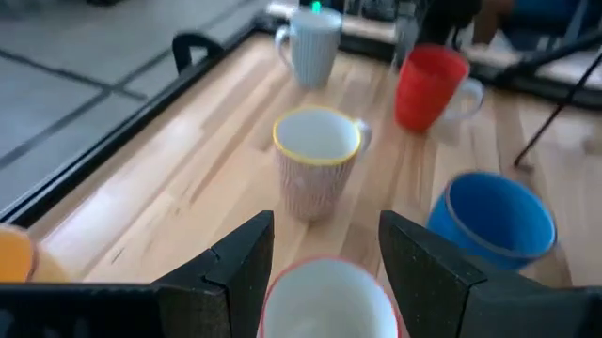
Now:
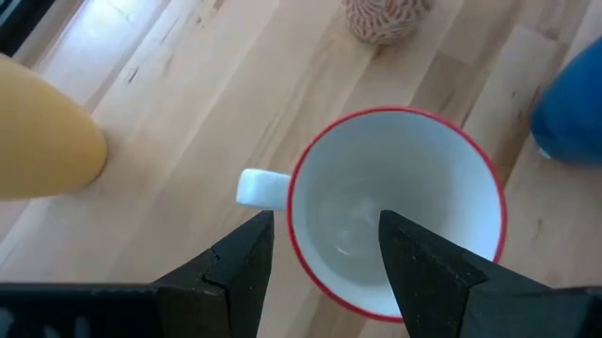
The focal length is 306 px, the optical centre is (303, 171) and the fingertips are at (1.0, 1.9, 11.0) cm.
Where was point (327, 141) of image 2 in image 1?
[285, 278]
